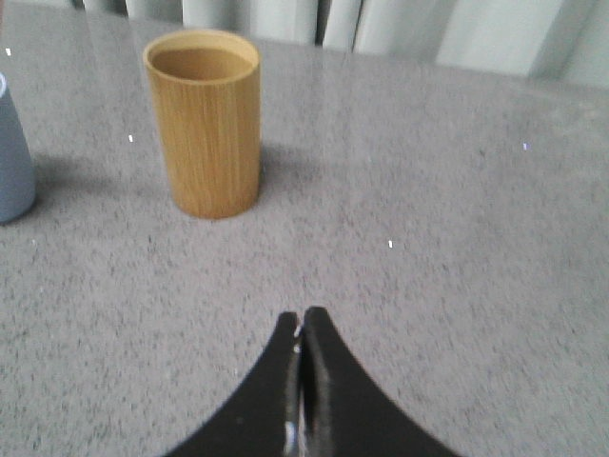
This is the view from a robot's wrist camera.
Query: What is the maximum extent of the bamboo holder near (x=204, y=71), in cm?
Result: 14.9
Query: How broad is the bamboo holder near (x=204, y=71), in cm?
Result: 7.6
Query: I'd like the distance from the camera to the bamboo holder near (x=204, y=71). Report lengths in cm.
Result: 37.5
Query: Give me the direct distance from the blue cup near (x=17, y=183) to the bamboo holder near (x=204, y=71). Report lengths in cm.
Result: 17.0
